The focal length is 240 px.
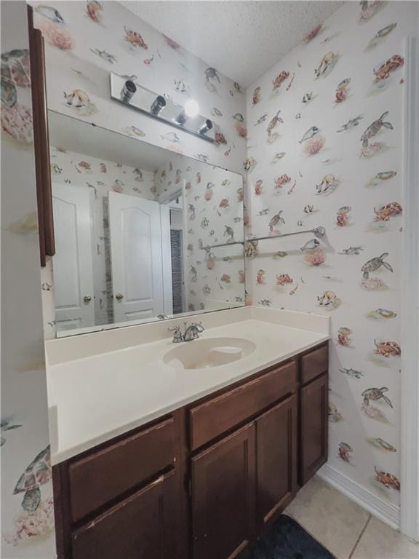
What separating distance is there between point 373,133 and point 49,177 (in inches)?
53.0

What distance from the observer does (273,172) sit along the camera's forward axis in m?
1.48

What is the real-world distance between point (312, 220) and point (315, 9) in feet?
3.23

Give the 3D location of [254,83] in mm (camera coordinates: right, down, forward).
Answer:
(298, -1284, 1539)

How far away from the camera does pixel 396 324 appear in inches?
41.1

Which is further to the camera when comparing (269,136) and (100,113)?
(269,136)

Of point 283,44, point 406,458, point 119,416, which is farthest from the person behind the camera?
point 283,44

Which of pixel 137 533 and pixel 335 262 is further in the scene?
pixel 335 262

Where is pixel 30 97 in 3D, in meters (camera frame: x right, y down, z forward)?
(-0.31, -0.32, 0.41)

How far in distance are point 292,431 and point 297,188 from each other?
4.11ft

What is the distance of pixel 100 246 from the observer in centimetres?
108

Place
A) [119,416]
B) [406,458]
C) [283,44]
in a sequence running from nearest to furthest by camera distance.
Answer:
[119,416] → [406,458] → [283,44]

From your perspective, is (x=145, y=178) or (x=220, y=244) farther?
(x=220, y=244)

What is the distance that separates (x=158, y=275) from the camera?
1.27 meters

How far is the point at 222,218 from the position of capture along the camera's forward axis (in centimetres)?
157

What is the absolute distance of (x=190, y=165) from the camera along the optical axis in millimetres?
1363

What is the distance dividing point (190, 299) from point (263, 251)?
1.91 feet

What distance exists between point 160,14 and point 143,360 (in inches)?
62.9

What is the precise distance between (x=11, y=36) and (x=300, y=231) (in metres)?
1.29

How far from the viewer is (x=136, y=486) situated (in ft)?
2.03

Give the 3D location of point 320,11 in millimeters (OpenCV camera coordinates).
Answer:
(538, -1299, 1139)

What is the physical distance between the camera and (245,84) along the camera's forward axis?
1.56m

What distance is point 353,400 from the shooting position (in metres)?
1.20
